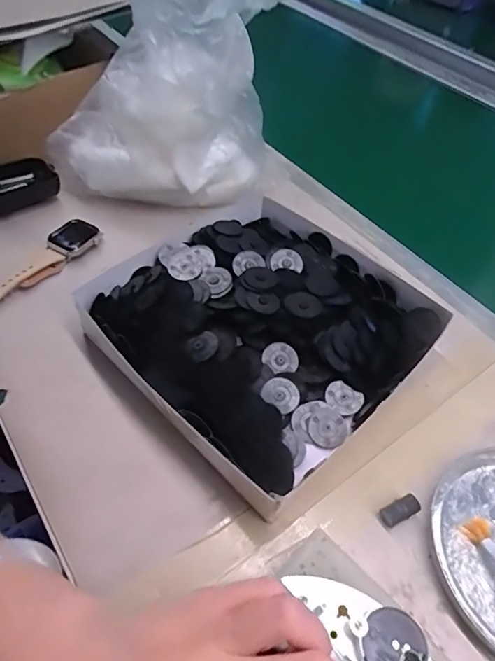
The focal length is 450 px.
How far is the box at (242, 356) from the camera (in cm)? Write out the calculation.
Edges: (141, 251), (353, 472)
Real size ~ 23.8 cm
Apparent size = sqrt((353 - 141)**2 + (472 - 251)**2) = 306 px
Depth = focal length * real size / apparent size = 450 * 23.8 / 306 = 35.0 cm
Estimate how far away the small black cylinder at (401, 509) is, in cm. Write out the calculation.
Edges: (381, 521), (417, 499)
Real size ~ 2.6 cm
Apparent size = sqrt((417 - 381)**2 + (521 - 499)**2) = 42 px
Depth = focal length * real size / apparent size = 450 * 2.6 / 42 = 27.9 cm
